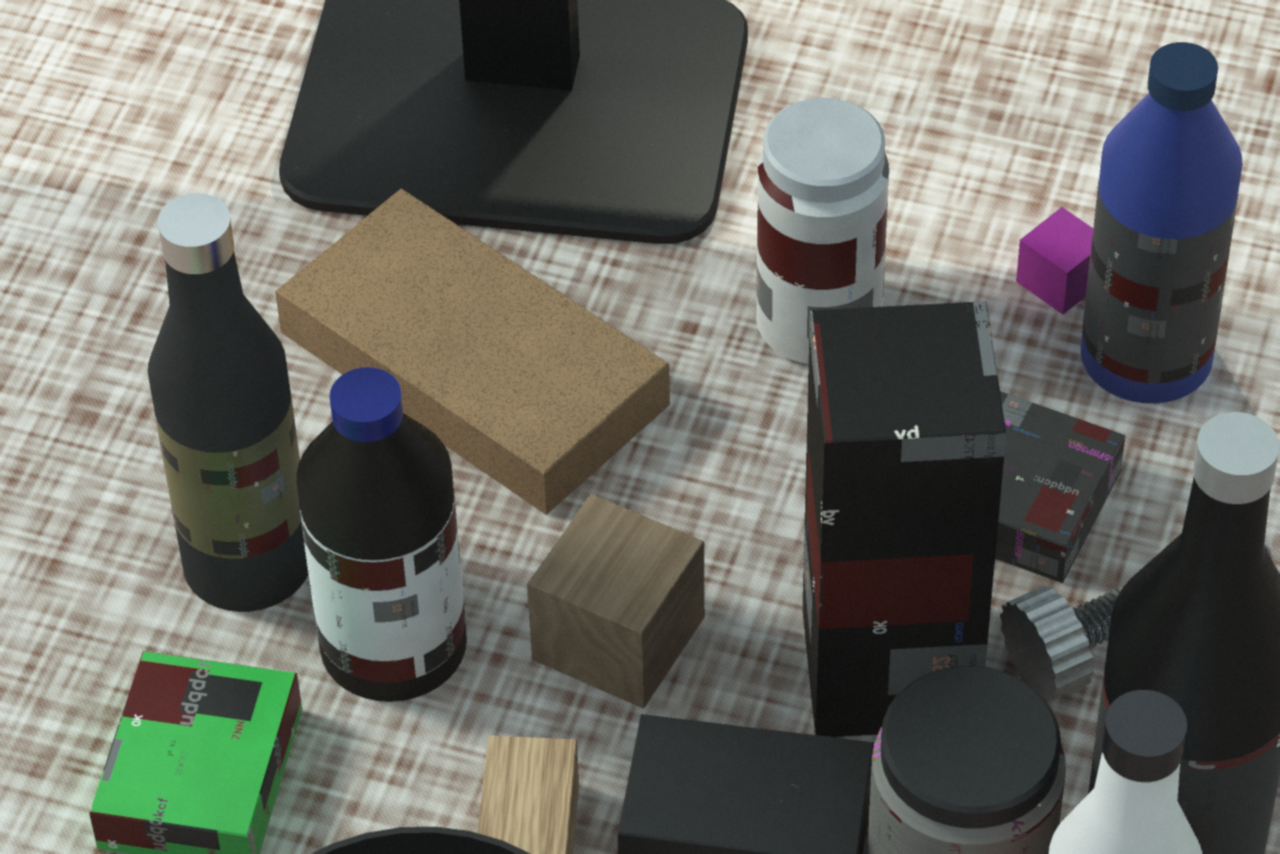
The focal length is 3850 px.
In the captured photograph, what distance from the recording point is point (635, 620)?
5.483 feet

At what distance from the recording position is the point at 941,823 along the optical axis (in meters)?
1.556

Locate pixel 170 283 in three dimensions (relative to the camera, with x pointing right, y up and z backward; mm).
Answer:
(-196, 60, -1609)

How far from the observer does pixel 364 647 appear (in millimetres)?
1687

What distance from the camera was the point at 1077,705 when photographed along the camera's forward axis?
170.9 centimetres

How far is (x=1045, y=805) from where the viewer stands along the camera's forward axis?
1.566 metres

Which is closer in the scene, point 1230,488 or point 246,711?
point 1230,488

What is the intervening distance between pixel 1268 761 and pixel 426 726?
38.9 centimetres

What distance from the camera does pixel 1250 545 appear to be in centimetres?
144.1

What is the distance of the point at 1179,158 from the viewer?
1.704m

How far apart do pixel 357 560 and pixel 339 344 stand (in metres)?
0.207

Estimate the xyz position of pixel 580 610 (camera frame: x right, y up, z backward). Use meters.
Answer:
(-0.026, -0.080, -1.679)

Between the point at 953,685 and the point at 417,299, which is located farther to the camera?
the point at 417,299

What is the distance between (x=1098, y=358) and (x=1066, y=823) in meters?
0.378

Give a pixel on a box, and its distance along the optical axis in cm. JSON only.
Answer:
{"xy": [897, 502], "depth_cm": 157.2}

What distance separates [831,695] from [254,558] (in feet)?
0.874

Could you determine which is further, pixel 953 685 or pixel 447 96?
pixel 447 96

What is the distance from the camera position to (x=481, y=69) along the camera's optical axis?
1.940 m
